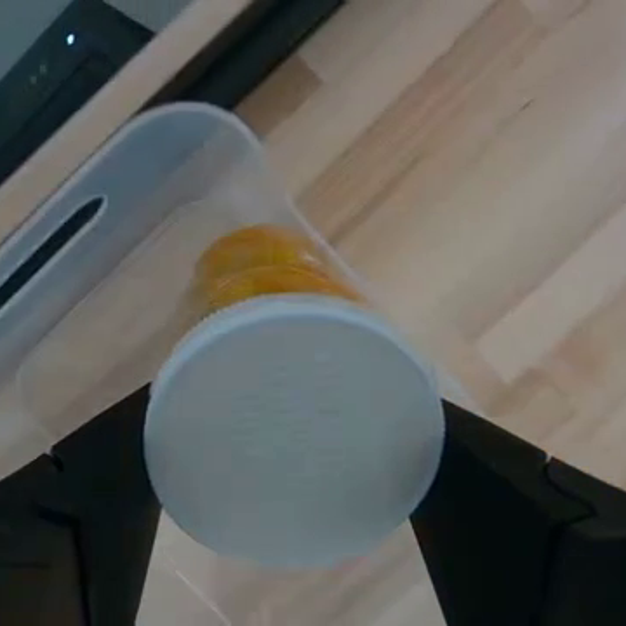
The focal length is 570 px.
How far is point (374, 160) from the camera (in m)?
0.216
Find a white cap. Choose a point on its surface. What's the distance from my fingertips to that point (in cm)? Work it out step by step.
Where the fingertips would meet: pixel (287, 417), depth ~ 11.0 cm
White cap: pixel (294, 414), depth ~ 7.3 cm
Forward = object depth - fingertip depth = 7.3 - 11.0 = -3.7 cm
Right of the fingertips ~ -0.2 cm
Down from the fingertips ~ -0.7 cm
Straight-line distance = sqrt(forward**2 + right**2 + down**2) = sqrt((-3.7)**2 + (-0.2)**2 + (-0.7)**2) = 3.8 cm
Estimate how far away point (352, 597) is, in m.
0.227
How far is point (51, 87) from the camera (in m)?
0.555
